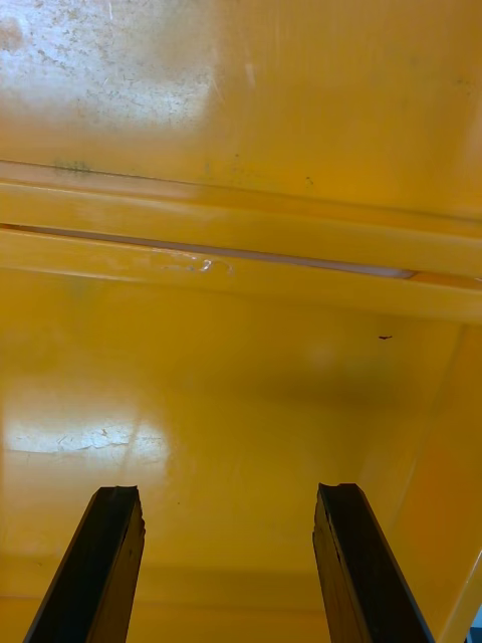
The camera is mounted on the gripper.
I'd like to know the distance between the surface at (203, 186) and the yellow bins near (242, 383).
0.116 m.
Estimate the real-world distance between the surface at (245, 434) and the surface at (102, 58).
0.220 m.
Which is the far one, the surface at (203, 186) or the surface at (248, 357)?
The surface at (248, 357).
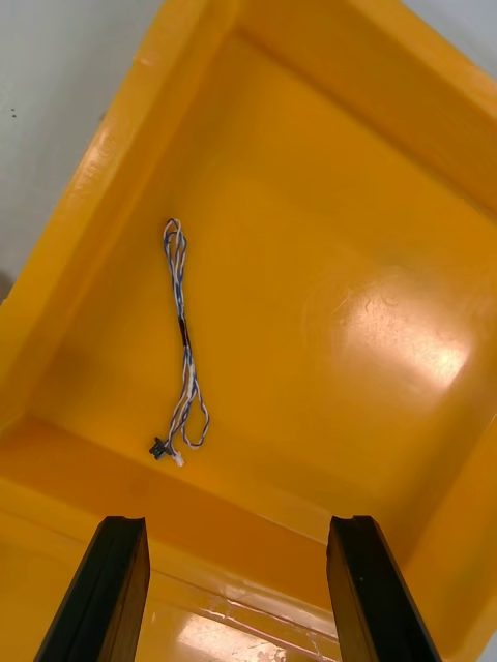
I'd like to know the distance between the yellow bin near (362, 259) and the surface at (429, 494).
0.188 m.
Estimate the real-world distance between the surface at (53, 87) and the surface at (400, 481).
0.347 m.
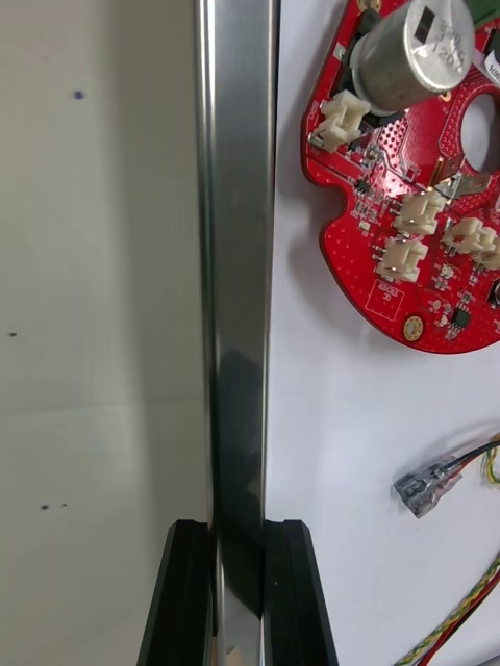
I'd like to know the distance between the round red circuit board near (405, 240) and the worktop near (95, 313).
0.097 m.
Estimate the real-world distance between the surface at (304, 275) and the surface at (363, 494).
0.095 m.
